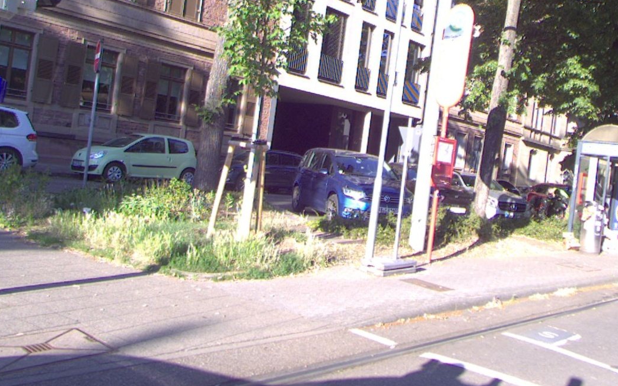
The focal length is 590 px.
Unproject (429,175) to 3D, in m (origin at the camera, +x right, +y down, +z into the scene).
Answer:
(2.10, -0.29, 10.11)

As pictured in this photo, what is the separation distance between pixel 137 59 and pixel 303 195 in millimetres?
9318

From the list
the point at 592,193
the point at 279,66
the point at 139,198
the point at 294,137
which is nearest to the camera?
the point at 279,66

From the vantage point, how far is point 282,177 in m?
20.3

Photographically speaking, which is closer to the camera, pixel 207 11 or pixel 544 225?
pixel 544 225

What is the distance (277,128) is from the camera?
3406 centimetres

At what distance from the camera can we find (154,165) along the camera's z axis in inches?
675

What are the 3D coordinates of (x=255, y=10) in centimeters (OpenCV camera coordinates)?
(-68, -226, 747)

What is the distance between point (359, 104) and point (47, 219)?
72.8 ft

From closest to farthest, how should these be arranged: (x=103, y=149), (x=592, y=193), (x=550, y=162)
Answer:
(x=592, y=193), (x=103, y=149), (x=550, y=162)

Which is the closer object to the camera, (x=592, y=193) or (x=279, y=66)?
(x=279, y=66)

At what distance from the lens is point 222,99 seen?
12.5 metres

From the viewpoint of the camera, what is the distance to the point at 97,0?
19.2 metres

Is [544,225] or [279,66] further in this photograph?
[544,225]

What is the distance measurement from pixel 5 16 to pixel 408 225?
7.83 meters

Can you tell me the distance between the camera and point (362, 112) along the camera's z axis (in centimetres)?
3269

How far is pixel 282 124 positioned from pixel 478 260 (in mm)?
24862

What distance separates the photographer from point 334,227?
406 inches

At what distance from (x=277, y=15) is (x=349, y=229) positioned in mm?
3912

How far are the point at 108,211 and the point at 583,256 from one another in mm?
9951

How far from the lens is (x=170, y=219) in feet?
27.5

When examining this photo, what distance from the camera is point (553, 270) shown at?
383 inches

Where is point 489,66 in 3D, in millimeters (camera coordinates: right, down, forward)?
(4884, -3284, 15373)
